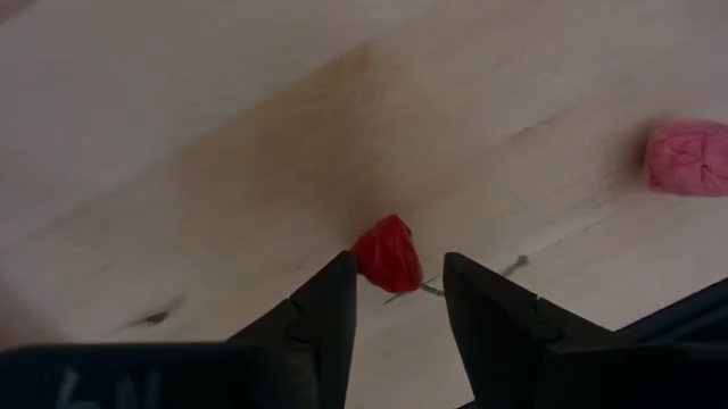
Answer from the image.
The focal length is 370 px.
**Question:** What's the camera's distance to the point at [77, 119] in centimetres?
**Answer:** 10.4cm

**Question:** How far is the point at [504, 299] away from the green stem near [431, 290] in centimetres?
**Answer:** 6.9cm

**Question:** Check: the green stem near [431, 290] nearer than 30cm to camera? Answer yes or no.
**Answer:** yes

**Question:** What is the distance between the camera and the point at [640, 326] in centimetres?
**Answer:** 16.2cm

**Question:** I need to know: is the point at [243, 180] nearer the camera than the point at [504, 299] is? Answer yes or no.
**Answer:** no

